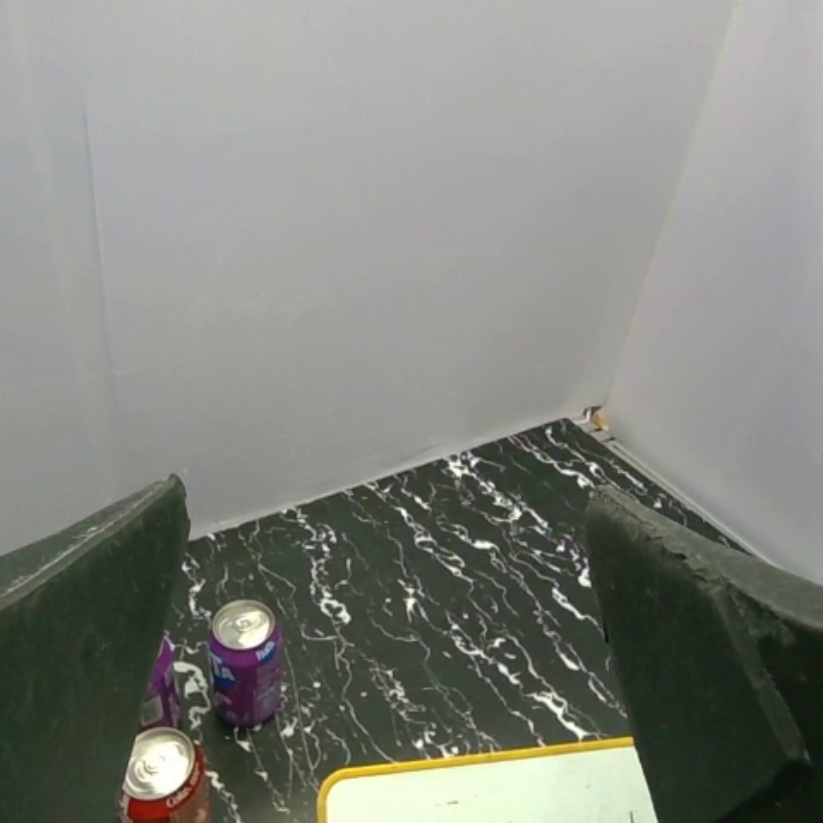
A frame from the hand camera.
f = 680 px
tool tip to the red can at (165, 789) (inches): 17.0
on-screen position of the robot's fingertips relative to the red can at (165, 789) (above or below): above
